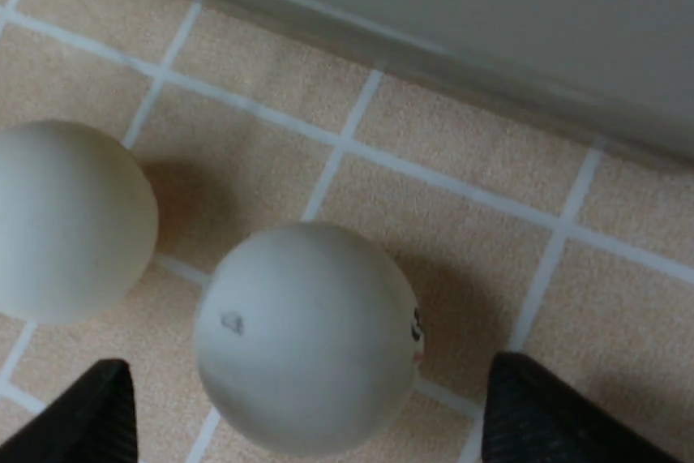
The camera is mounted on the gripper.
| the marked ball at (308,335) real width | 3.7 centimeters |
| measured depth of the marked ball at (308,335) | 11.2 centimeters |
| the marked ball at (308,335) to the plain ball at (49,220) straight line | 5.2 centimeters |
